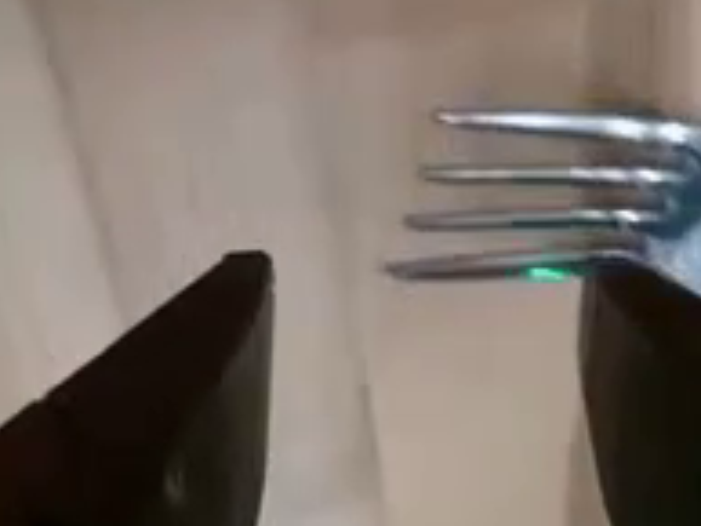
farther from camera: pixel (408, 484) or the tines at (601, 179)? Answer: Pixel (408, 484).
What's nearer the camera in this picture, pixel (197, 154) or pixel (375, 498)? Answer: Pixel (197, 154).
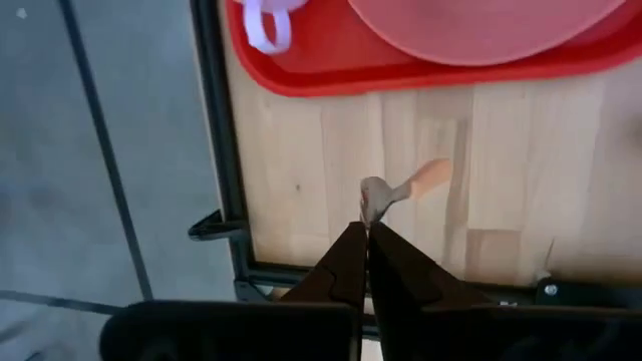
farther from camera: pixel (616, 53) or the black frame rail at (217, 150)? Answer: The black frame rail at (217, 150).
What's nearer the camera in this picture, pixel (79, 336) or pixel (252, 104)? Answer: Pixel (252, 104).
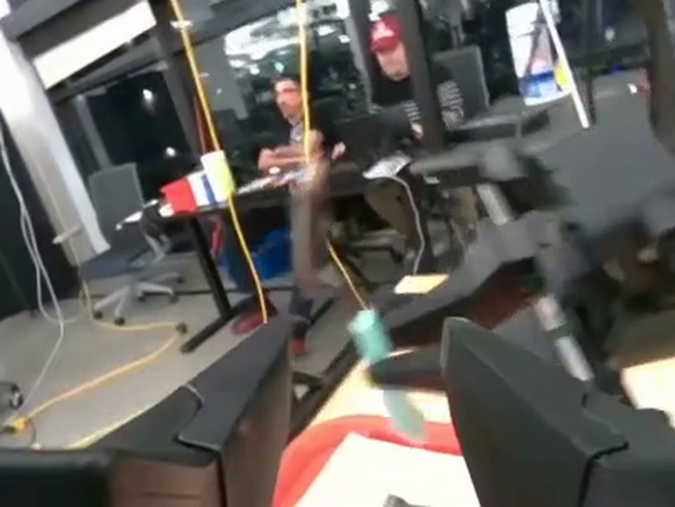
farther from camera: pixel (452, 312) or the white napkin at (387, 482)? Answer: The white napkin at (387, 482).
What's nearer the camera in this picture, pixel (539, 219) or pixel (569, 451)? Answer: Pixel (569, 451).
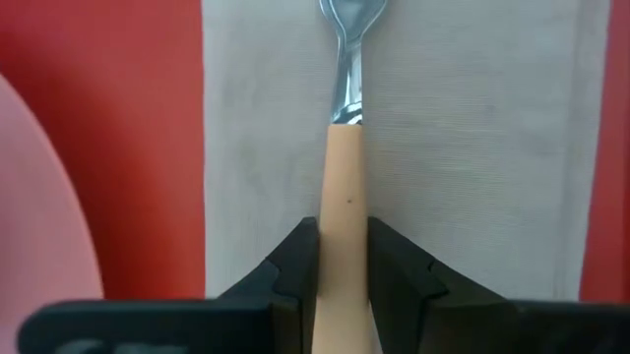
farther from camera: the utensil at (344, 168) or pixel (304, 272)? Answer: The utensil at (344, 168).
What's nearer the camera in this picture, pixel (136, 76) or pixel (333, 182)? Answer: Pixel (333, 182).
